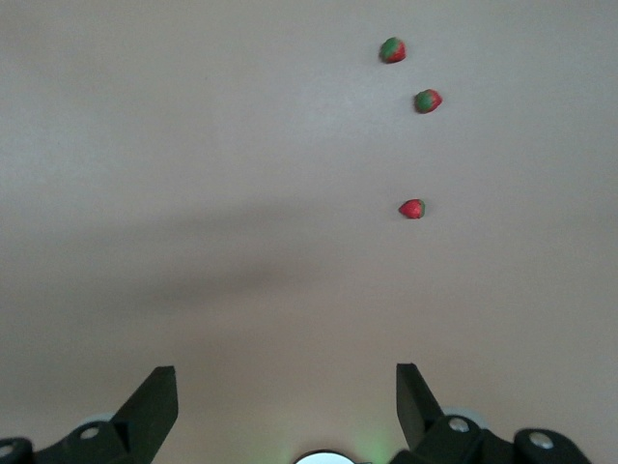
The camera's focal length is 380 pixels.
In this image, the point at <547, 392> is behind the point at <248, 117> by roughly 107 millimetres.
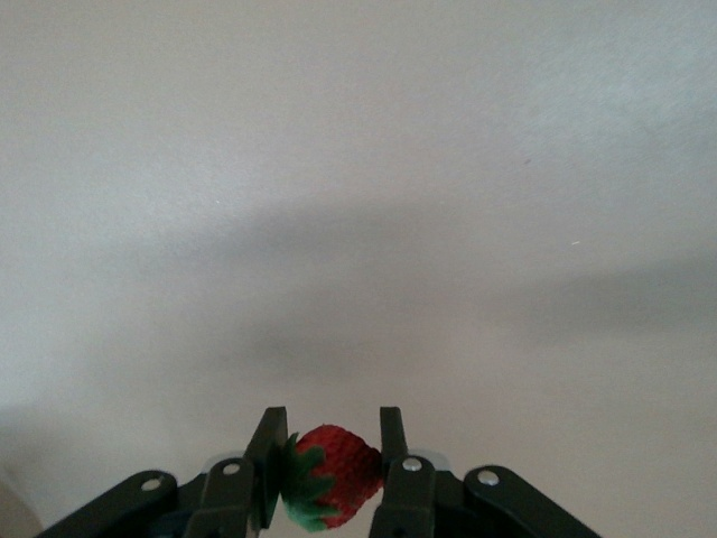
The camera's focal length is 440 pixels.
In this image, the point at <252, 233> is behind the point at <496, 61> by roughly 60 millimetres.
